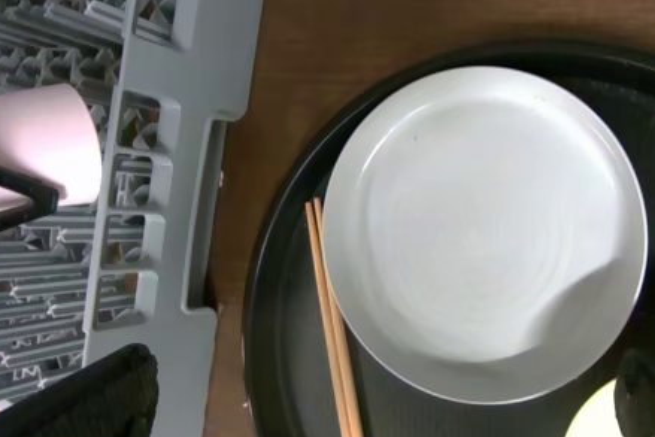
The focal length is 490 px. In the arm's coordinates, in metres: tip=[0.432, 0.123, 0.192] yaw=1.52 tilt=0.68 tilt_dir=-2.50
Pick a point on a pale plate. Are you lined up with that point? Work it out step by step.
Pale plate: pixel (485, 218)
Where the gripper would land if lowered vertically: (546, 283)
Error right in the picture ≈ -0.034 m
Error up in the picture ≈ 0.035 m
Picture right, in the arm's axes = (cos(yaw), sin(yaw)) = (cos(1.52), sin(1.52)) = (0.051, 0.999)
Picture up, in the arm's axes = (-sin(yaw), cos(yaw)) = (-0.999, 0.051)
Move = error right × picture right + error up × picture up = -0.034 × (0.051, 0.999) + 0.035 × (-0.999, 0.051) = (-0.037, -0.032) m
Goal = tip + move = (0.432, 0.123) + (-0.037, -0.032) = (0.395, 0.091) m
Length of the move = √((-0.037)² + (-0.032)²) = 0.049 m
Lined up (within 0.02 m)? 0.049 ≥ 0.02, so no
